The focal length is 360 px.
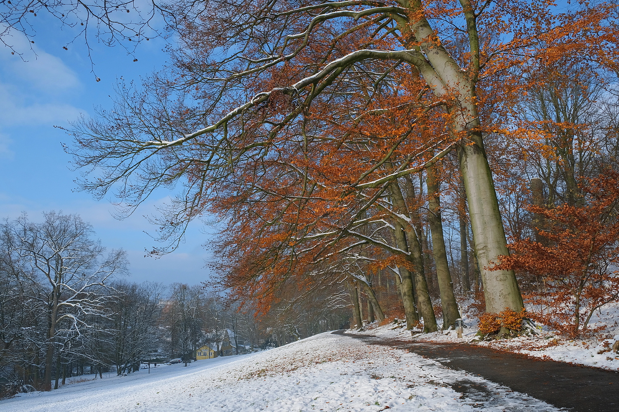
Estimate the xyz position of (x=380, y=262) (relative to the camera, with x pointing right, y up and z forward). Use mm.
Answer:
(2850, -2285, 14648)

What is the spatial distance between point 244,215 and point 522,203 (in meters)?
15.7

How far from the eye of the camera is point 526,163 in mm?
22188

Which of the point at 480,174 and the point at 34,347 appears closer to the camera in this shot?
the point at 480,174

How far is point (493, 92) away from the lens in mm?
11586

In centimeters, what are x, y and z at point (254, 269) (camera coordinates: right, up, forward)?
(-178, -206, 1185)

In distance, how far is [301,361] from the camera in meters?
12.2

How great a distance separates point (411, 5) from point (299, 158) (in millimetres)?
5949

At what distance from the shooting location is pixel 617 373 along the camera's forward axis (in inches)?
186

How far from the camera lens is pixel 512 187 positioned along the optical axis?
1502 centimetres

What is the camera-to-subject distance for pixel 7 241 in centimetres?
3042

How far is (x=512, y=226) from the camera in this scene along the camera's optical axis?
2225 cm

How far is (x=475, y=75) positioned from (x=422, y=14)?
2247 millimetres

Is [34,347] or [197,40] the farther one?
[34,347]

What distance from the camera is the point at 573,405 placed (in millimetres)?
3658

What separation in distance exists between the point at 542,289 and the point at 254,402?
1444cm

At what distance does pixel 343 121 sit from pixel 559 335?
413 inches

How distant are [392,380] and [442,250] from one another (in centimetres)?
1059

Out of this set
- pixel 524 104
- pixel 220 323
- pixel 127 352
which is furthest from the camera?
pixel 220 323

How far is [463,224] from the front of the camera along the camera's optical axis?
25.3 metres

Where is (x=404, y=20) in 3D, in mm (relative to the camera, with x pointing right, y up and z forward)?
(3001, 5853, 11477)

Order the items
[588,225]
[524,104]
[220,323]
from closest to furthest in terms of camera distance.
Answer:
[588,225] → [524,104] → [220,323]

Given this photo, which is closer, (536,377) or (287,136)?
(536,377)
